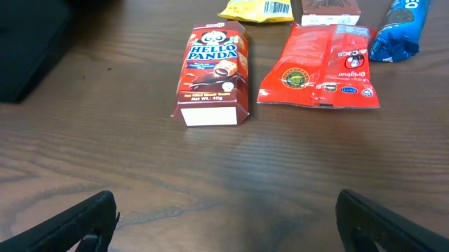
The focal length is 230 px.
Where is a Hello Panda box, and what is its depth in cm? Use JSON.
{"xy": [212, 85], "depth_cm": 22.1}
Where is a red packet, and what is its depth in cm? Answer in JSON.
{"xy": [317, 78], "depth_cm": 23.0}
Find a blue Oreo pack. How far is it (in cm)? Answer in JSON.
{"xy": [395, 47], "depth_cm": 26.3}
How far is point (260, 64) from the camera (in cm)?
30.0
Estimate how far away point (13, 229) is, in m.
0.203
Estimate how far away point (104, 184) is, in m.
0.221
